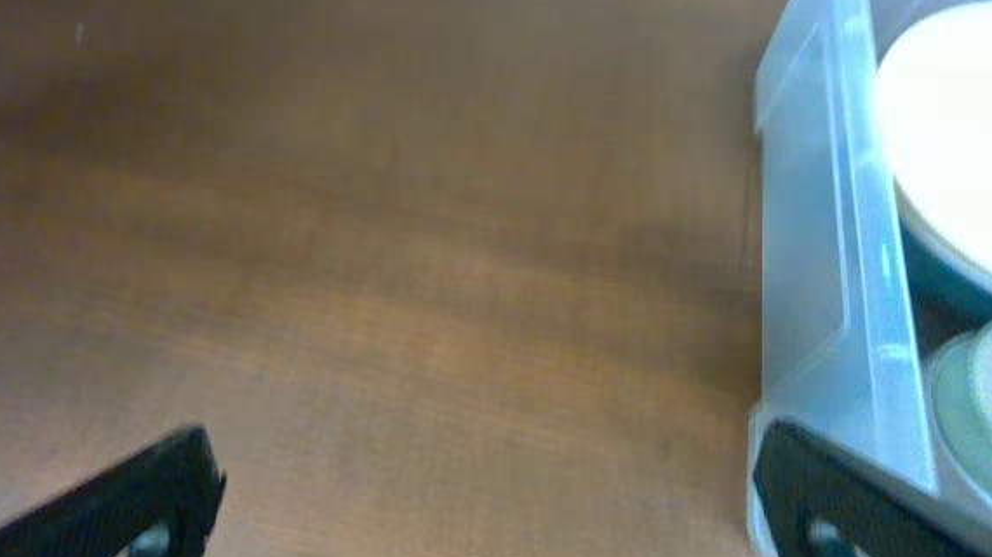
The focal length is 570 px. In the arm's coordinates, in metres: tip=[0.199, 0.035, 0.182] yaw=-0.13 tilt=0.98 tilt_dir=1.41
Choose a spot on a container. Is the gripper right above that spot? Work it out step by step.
Container: pixel (824, 201)
Going straight down, the gripper lands at: (467, 534)
Error right in the image ~ 0.156 m
Error up in the image ~ 0.132 m
Image right, in the arm's axes = (cos(yaw), sin(yaw)) = (cos(-0.13), sin(-0.13)) = (0.992, -0.130)
Image up, in the arm's axes = (-sin(yaw), cos(yaw)) = (0.130, 0.992)
Move = error right * image right + error up * image up = 0.156 * (0.992, -0.130) + 0.132 * (0.130, 0.992) = (0.172, 0.111) m
New position = tip + move = (0.199, 0.035) + (0.172, 0.111) = (0.371, 0.146) m
Distance to move = sqrt(0.172**2 + 0.111**2) = 0.205 m
Lined up (within 0.02 m)? 0.205 >= 0.02, so no
